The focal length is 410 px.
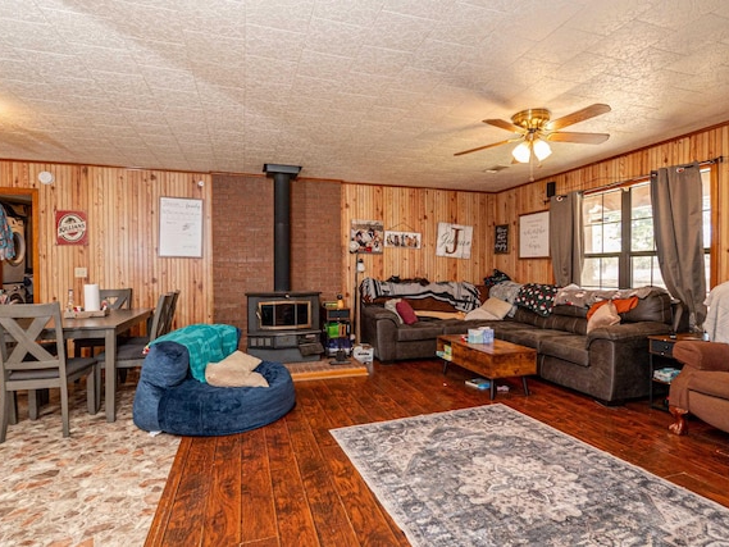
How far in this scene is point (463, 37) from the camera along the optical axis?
2.36 metres

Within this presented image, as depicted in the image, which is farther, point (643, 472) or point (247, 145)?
point (247, 145)

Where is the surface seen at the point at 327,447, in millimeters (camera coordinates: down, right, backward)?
(1159, -245, -2754)

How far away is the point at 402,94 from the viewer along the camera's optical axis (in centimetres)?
313

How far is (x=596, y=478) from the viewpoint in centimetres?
230

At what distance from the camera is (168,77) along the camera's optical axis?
2864 millimetres

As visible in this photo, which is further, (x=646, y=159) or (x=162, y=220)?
(x=162, y=220)

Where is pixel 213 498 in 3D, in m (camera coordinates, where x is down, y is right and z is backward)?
(1.17, -0.78, -2.15)

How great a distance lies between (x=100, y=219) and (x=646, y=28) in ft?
19.1

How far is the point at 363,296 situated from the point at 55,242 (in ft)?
13.0

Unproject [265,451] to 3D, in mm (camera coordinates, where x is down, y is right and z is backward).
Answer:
(1162, -641, -2709)

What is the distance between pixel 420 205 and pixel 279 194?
7.59ft

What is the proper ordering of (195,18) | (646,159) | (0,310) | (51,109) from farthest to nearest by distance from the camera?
(646,159)
(51,109)
(0,310)
(195,18)

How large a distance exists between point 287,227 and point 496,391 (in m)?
3.34

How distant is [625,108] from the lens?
11.1 feet

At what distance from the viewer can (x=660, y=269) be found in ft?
13.9

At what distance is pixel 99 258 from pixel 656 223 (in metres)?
6.51

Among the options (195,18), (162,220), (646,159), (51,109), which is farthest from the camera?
(162,220)

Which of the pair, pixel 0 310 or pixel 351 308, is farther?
pixel 351 308

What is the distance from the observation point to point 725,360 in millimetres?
3042

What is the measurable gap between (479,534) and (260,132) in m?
3.68

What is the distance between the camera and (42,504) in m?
2.13

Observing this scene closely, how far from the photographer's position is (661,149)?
4243 millimetres
